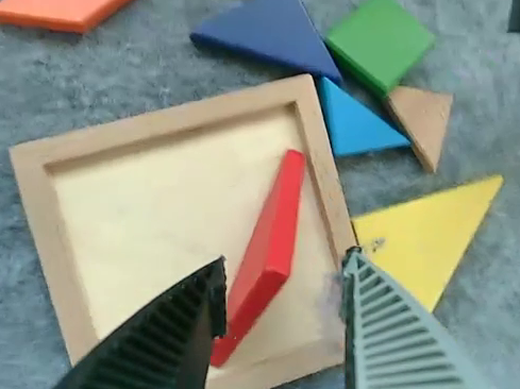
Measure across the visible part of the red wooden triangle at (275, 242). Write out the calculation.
True span ~ 8.1 cm
Edge pixels: (228, 359), (305, 169)
Span in pixels = sqrt((305 - 228)**2 + (359 - 169)**2) = 205 px
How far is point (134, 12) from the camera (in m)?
0.195
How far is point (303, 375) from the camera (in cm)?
19.2
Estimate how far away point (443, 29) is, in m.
0.217
